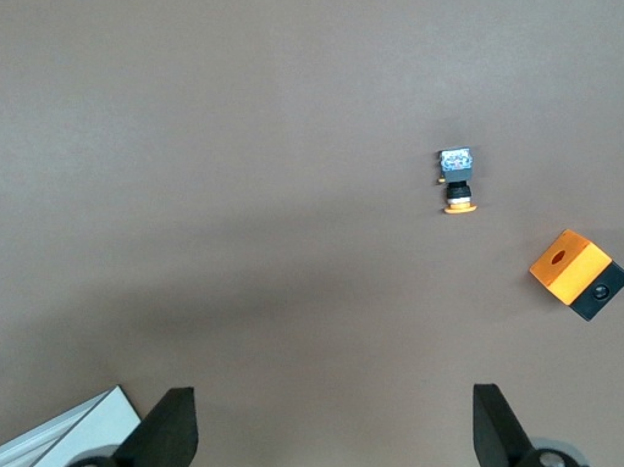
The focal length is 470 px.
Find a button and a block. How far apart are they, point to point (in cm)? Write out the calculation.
Button: pixel (457, 182), depth: about 57.6 cm
Block: pixel (580, 272), depth: about 52.8 cm
Gap in the image plane: about 16.7 cm
Depth gap = 57.6 - 52.8 = 4.8 cm
Straight-line distance = sqrt(gap in the image plane^2 + depth gap^2) = sqrt(16.7^2 + 4.8^2) = 17.4 cm
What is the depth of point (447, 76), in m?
0.563
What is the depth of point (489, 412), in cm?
13.2
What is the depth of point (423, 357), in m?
0.641
